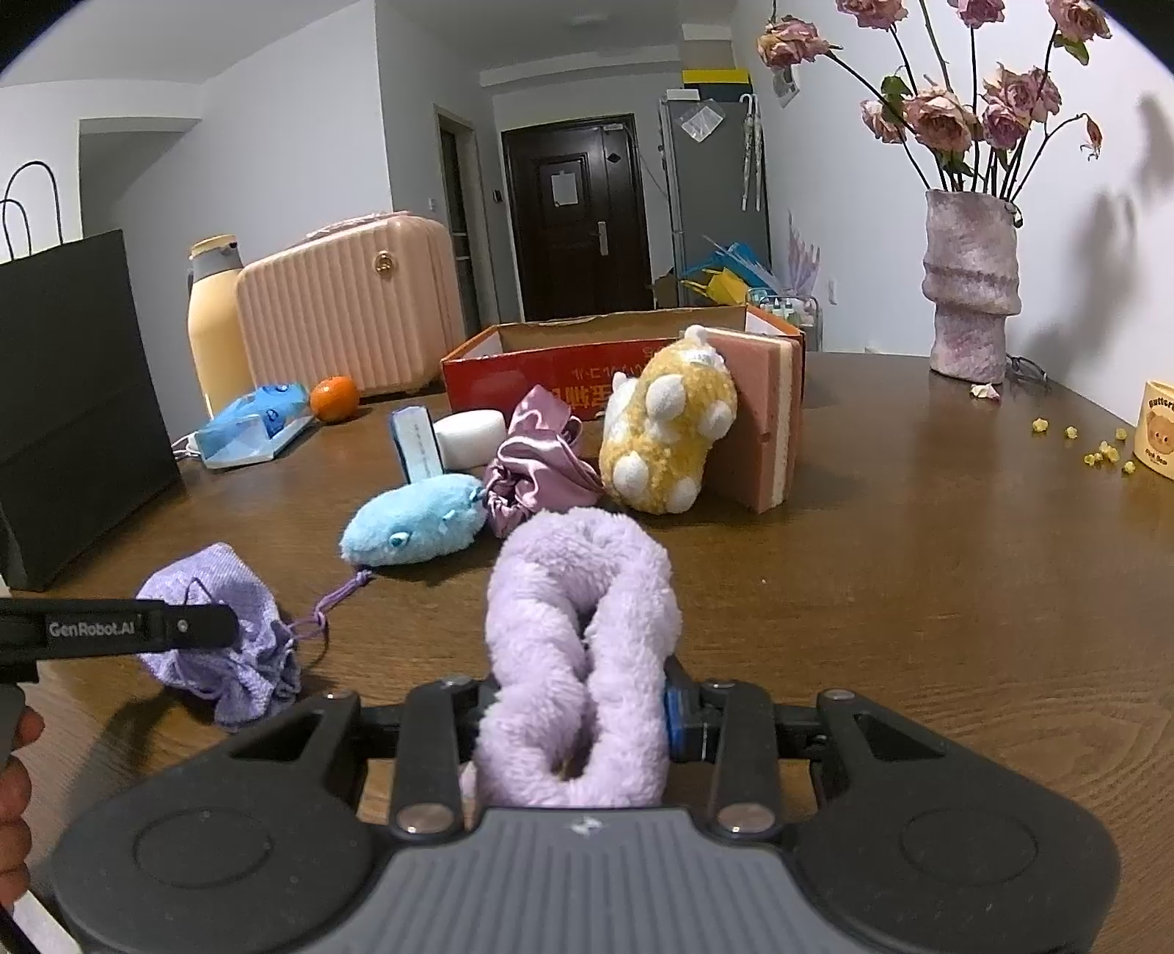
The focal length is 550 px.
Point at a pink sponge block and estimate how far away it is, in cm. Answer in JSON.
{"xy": [763, 425], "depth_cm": 29.0}
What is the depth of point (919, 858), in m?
0.043
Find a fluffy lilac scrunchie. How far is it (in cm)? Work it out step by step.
Position in the image: (580, 646)
Opposite edges: (488, 653), (664, 665)
Apparent size = sqrt((664 - 488)**2 + (665 - 653)**2) = 176 px
True size ~ 3.7 cm
Depth = focal length * true size / apparent size = 550 * 3.7 / 176 = 11.6 cm
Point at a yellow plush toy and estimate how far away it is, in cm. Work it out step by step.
Position in the image: (668, 433)
Opposite edges: (623, 505), (706, 331)
Apparent size = sqrt((706 - 623)**2 + (505 - 331)**2) = 193 px
True size ~ 10.8 cm
Depth = focal length * true size / apparent size = 550 * 10.8 / 193 = 30.8 cm
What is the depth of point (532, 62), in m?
3.332
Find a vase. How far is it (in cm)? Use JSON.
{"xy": [968, 286], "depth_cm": 48.3}
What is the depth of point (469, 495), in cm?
29.3
